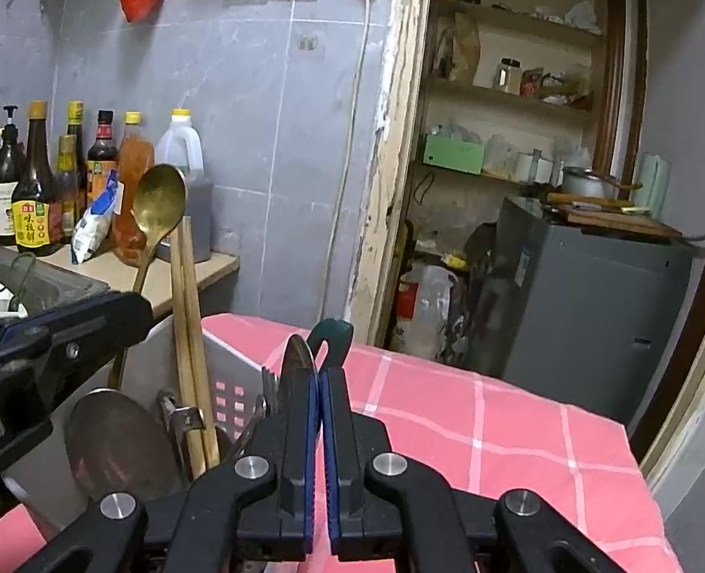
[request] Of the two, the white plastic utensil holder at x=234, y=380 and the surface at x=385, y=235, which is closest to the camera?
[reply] white plastic utensil holder at x=234, y=380
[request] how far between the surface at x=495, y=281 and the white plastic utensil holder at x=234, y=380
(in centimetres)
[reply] 126.6
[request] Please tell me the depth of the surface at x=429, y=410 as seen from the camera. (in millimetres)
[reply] 384
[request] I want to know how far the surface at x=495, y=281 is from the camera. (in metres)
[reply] 1.337
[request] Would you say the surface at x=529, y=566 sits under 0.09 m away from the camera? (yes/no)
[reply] yes
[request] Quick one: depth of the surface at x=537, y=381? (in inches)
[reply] 41.4
